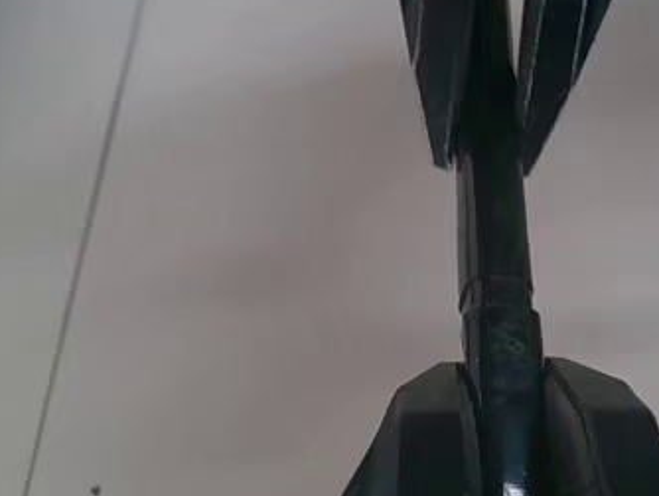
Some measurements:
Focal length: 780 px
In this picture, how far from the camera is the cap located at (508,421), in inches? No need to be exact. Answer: 3 inches
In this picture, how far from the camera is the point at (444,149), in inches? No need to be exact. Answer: 5 inches
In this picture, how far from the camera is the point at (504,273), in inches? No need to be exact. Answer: 4 inches
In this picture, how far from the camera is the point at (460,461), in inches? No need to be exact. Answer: 3 inches
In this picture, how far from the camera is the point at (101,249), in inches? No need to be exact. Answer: 10 inches
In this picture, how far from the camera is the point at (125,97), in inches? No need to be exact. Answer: 11 inches
